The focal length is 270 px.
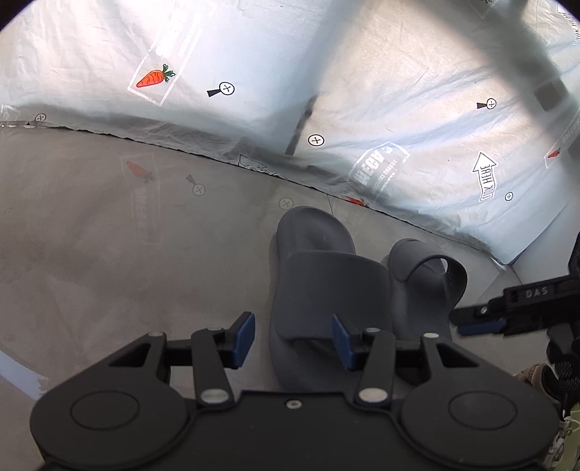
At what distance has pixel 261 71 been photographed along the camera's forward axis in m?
0.36

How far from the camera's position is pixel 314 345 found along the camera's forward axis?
8.08 inches

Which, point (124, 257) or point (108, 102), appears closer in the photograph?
point (124, 257)

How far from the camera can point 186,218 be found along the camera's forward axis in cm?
29.6

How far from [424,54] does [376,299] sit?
16.21 inches

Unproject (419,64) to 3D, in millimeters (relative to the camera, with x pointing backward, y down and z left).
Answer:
(-340, -316, -208)

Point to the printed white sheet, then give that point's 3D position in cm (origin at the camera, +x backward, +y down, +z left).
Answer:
[416,126], at (-44.0, -23.7, -23.0)

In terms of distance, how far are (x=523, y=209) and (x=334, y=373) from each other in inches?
30.38

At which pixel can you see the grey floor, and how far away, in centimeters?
(108,253), 21.7 centimeters

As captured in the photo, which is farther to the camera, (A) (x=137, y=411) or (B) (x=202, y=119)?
(B) (x=202, y=119)

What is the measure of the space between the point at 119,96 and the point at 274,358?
0.51 metres

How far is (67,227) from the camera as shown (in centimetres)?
21.0

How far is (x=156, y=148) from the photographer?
0.38 metres

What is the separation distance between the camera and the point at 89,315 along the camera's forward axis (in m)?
0.17

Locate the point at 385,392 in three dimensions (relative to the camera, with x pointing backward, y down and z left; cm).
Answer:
(-6.1, 3.7, -2.3)

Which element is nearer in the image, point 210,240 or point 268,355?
point 268,355

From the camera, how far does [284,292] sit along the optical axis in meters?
0.23

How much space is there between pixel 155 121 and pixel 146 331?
0.39 meters

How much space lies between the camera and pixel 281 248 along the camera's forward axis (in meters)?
0.29
